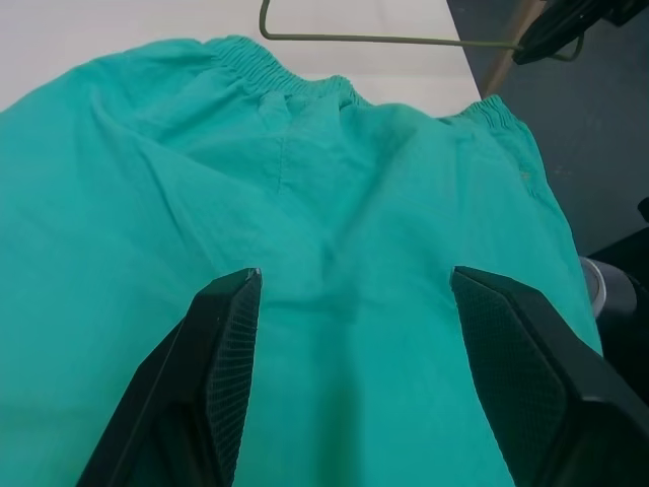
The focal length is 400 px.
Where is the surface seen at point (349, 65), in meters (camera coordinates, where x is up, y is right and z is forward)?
(0.136, 0.017, 0.299)

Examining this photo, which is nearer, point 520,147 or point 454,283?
point 454,283

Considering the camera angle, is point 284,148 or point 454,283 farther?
point 284,148

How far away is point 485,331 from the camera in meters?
0.085

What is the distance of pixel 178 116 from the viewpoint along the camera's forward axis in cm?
22.0

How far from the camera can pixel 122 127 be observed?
198mm

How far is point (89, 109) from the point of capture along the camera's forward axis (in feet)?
0.668

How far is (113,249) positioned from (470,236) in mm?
161

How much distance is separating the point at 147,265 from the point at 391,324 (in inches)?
4.08

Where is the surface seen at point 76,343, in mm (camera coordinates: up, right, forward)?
(-35, -90, 141)

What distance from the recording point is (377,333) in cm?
15.6

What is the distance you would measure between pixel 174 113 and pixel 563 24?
0.259 m

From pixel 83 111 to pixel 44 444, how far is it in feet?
0.521

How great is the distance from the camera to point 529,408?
0.224 feet

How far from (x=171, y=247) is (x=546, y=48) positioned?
0.283m

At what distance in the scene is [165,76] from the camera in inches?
9.32

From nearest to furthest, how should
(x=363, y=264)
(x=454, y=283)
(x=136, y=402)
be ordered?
(x=136, y=402) < (x=454, y=283) < (x=363, y=264)

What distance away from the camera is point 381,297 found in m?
0.164

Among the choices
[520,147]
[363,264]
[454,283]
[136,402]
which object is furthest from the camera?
[520,147]

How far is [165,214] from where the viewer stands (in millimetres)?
177

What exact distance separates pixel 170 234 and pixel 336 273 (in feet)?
0.243

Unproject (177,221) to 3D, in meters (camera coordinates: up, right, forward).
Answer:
(0.011, -0.066, 0.175)
